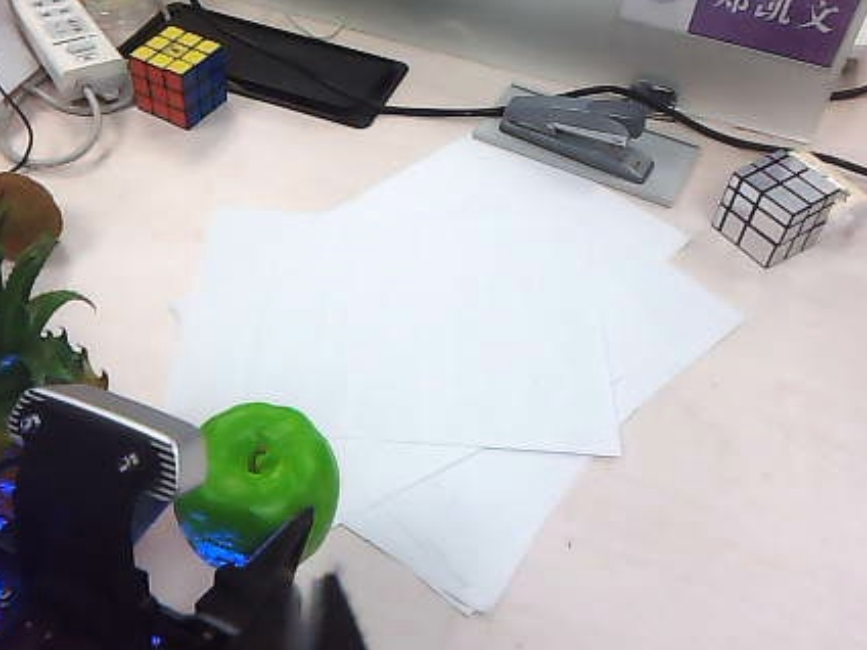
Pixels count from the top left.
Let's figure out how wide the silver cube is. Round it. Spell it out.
nine centimetres

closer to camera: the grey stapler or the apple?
the apple

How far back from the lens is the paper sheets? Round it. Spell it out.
sixty-eight centimetres

